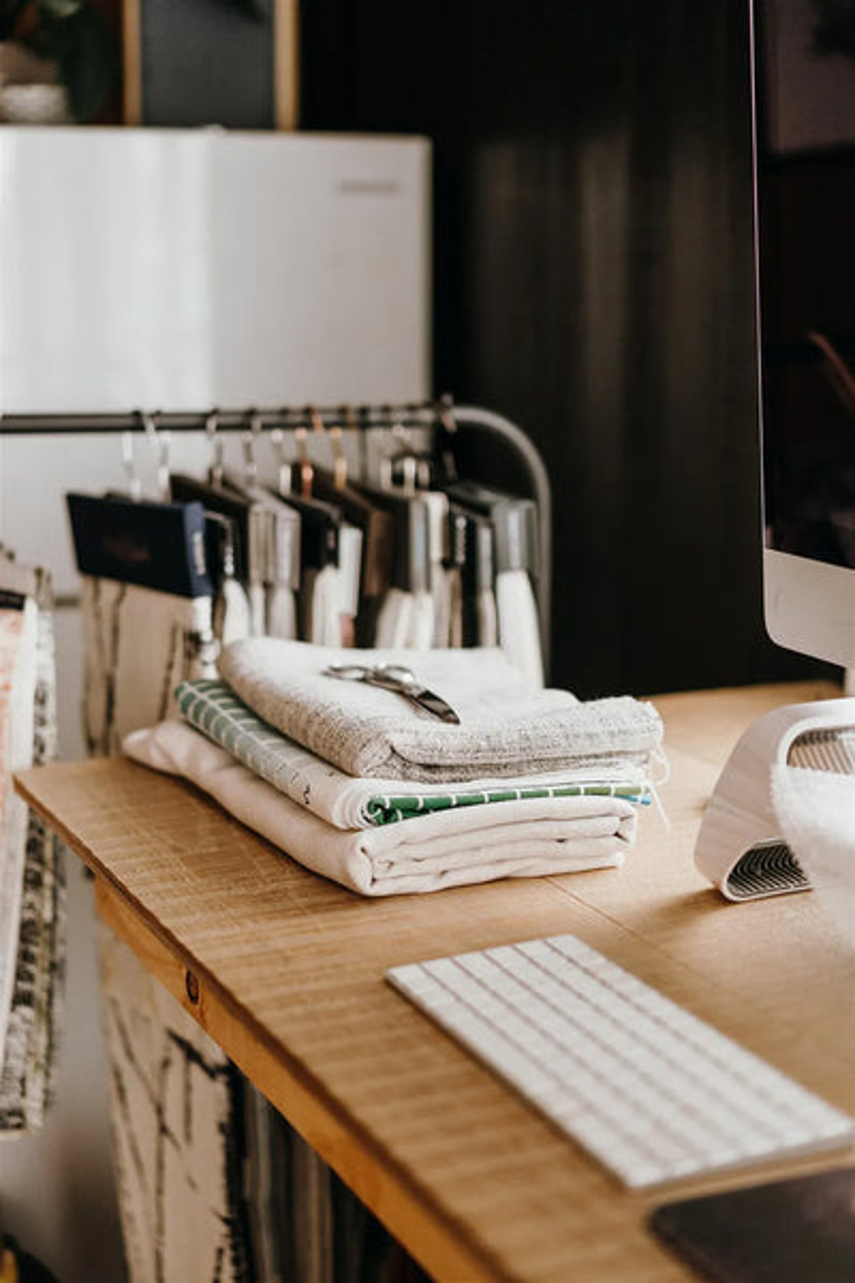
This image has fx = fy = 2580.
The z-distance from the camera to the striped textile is 5.7 ft.
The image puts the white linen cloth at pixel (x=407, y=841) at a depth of 5.6 ft.
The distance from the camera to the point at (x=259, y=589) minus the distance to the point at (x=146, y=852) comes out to 1.4 ft.
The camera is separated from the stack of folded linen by 5.8 ft.
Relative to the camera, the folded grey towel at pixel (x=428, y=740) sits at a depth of 5.8 ft.
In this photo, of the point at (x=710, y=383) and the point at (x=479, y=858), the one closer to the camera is the point at (x=479, y=858).
